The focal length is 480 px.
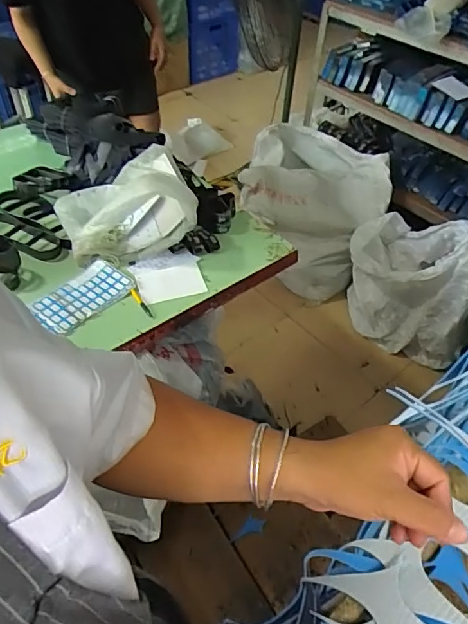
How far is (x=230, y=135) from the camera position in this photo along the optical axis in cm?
276.5

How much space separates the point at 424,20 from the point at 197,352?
1274 mm

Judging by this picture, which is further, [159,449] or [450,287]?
[450,287]

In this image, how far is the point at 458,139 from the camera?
1696 mm

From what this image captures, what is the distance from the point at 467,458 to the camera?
50.9 cm

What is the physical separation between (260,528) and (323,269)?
1.038 m

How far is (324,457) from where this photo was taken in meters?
0.354

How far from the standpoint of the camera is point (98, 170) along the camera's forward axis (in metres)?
1.237

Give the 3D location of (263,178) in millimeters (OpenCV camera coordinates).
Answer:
(114, -522, 1884)

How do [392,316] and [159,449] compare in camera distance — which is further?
[392,316]

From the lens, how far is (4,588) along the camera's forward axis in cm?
18.9

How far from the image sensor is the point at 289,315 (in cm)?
200.4

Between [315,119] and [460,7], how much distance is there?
819 mm

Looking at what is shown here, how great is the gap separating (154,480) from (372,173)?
1.683m

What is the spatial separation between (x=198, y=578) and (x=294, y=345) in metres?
0.941

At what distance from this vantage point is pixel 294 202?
1.827 m

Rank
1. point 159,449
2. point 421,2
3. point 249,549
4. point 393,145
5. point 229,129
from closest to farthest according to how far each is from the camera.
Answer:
point 159,449 < point 249,549 < point 421,2 < point 393,145 < point 229,129

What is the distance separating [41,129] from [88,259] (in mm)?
486

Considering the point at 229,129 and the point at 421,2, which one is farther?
the point at 229,129

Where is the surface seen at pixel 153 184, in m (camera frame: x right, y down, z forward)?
(-0.167, -0.265, 1.005)

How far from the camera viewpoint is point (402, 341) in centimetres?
185.7

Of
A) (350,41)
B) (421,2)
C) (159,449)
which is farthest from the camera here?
(350,41)

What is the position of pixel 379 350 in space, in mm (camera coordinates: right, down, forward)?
(578, 154, 1911)
